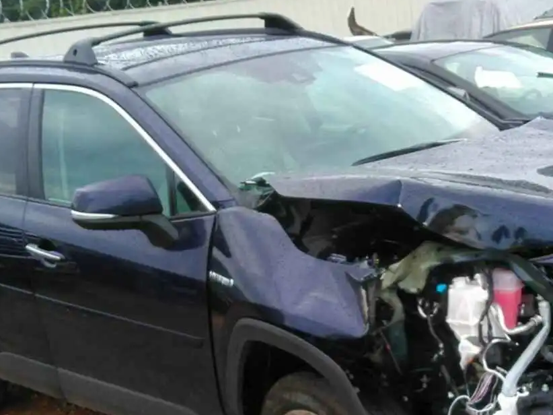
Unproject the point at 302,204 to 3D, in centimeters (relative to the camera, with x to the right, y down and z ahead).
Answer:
(9, -1, 340)

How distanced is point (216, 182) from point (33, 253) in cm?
108

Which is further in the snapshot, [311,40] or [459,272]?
[311,40]

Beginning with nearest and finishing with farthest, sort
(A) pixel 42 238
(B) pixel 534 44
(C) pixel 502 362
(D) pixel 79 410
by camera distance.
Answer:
(C) pixel 502 362 < (A) pixel 42 238 < (D) pixel 79 410 < (B) pixel 534 44

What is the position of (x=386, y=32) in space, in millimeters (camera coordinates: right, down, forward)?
(2854, -4490, 26640)

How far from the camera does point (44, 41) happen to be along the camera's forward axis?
44.3 feet

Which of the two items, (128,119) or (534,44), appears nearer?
(128,119)

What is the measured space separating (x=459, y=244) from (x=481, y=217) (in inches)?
5.5

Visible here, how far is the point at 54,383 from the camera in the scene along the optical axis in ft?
15.0

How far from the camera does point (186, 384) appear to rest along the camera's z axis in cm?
386

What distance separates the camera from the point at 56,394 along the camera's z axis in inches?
180

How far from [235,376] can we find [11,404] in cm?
255

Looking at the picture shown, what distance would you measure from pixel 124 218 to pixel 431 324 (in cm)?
124

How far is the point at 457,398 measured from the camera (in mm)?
3062

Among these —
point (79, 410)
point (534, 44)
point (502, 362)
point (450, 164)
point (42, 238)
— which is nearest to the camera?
point (502, 362)

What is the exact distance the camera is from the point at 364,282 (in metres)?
3.14

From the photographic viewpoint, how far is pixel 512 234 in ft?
9.51

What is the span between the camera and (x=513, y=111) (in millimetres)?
6161

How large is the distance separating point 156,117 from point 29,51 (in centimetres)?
683

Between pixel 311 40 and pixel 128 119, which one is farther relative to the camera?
pixel 311 40

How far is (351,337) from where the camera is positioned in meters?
3.14

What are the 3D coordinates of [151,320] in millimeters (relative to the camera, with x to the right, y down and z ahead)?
(-486, 437, 3896)

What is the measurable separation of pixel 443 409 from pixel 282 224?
84cm
